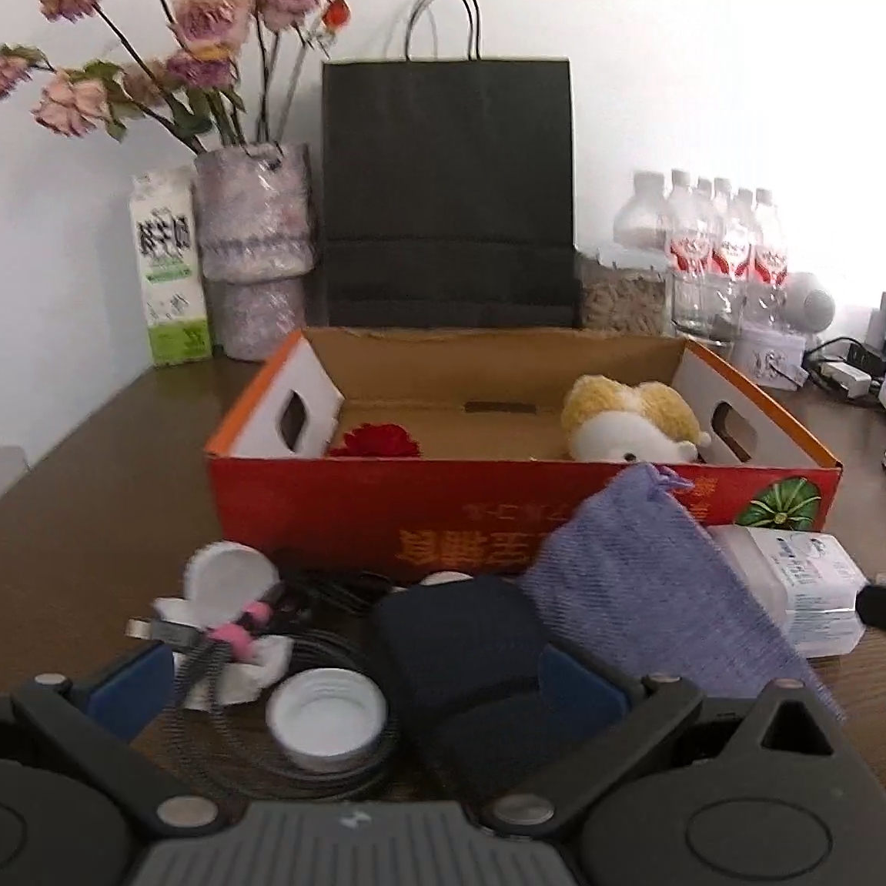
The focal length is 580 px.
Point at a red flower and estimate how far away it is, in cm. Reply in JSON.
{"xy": [374, 441], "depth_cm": 35.5}
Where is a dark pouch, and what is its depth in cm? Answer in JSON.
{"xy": [463, 663], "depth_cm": 19.3}
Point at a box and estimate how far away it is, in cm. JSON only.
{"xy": [516, 519], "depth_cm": 25.6}
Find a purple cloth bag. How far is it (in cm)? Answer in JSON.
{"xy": [656, 602], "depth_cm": 18.2}
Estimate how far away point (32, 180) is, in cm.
63.0
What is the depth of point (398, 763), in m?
0.193
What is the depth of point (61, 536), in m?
0.344
